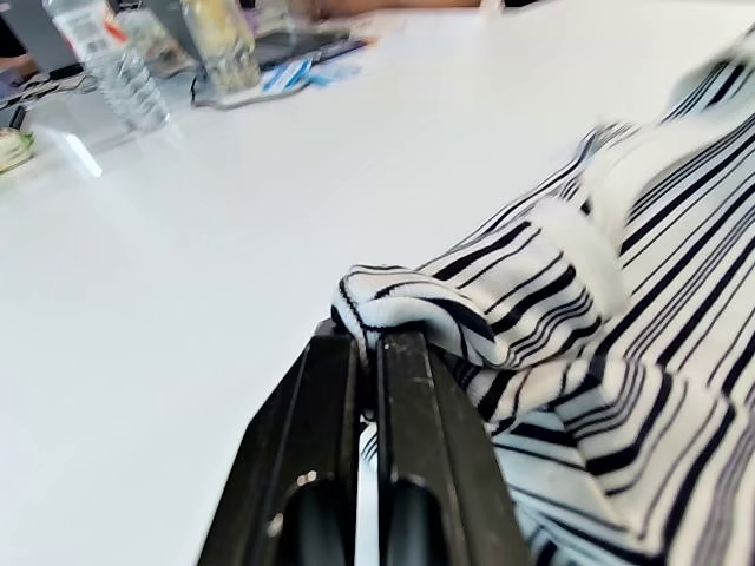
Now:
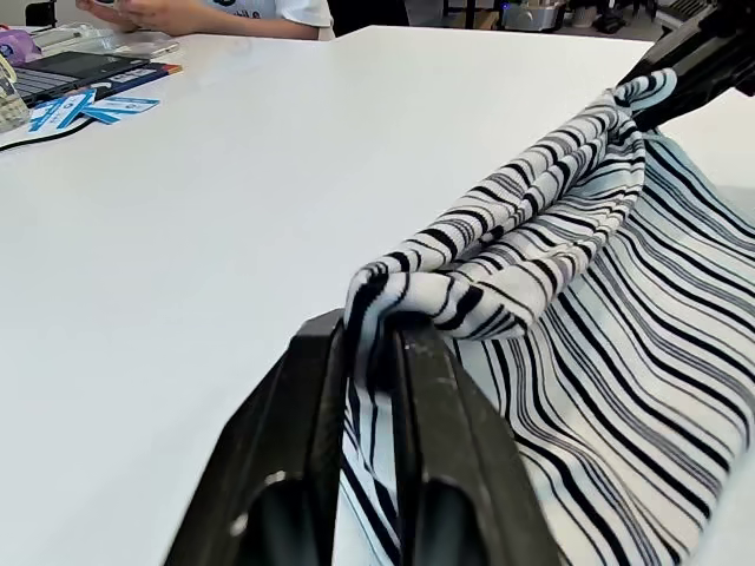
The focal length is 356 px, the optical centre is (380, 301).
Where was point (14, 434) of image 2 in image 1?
[281, 291]
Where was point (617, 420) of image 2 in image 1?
out of view
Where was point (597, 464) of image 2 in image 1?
out of view
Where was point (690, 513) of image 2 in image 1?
out of view
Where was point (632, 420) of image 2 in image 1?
out of view
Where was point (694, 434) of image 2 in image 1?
out of view
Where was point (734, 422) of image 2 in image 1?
out of view
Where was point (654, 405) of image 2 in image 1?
out of view
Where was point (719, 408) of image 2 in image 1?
out of view
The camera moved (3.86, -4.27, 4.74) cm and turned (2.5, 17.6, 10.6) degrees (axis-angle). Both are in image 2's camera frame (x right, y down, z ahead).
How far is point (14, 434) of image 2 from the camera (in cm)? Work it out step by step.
Match in image 1: (281, 291)
Lens distortion: small
Corrected for the turn = (281, 291) rotated by (-2.5, -17.6, -10.6) degrees = (149, 339)
Parallax in x = 149 − 14 = 135 px
Pixels from centre = 149 − 380 = -231 px
Depth = (focal length × move right − pixels from centre × move ahead) ÷ parallax = (356 × 3.86 − (-231) × 4.74) ÷ 135 = (1374.16 − (-1094.94)) ÷ 135 = 2469.1 ÷ 135 = 18.3 cm
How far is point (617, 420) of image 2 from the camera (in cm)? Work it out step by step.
Match in image 1: out of view, so can't triangulate
Depth by eye ≈ 15.0 cm
